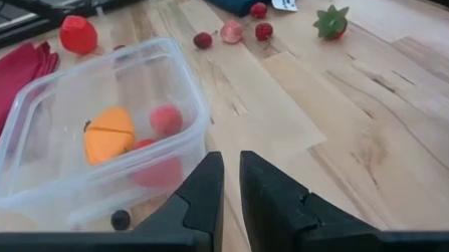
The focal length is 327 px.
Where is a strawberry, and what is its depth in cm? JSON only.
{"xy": [331, 21], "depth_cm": 37.1}
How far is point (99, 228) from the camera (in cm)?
26.3
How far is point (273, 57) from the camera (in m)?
0.390
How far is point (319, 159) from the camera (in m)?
0.262
